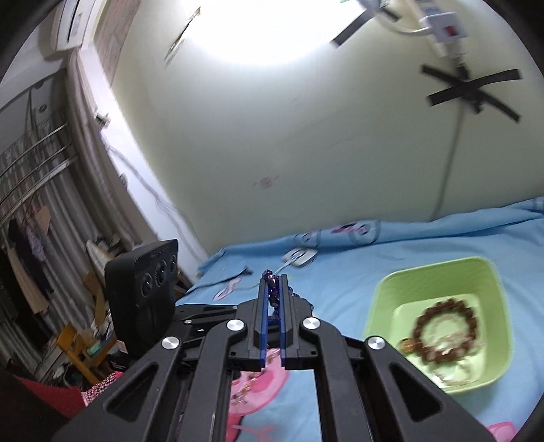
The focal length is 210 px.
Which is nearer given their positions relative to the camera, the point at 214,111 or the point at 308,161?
the point at 308,161

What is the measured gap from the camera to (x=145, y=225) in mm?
864

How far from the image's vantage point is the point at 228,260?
2.541ft

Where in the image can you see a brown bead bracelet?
(445,330)

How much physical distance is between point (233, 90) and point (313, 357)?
514 millimetres

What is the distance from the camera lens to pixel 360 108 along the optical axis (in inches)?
11.72

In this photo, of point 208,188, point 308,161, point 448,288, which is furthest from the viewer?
point 208,188

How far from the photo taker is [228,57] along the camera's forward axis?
348mm

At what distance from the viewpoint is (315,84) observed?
1.022 feet

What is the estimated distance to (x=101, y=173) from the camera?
827 mm

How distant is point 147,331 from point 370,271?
36.0cm

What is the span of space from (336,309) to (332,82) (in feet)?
1.31

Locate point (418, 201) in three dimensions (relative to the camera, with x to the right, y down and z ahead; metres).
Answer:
(0.280, -0.058, 0.332)

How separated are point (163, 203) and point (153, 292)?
33.68 inches

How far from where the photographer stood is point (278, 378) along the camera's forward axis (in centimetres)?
25.8

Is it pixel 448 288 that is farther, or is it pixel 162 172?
pixel 162 172

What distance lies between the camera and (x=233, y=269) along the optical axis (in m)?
0.69

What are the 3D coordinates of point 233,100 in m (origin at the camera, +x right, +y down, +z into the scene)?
(-0.094, -0.310, 0.418)
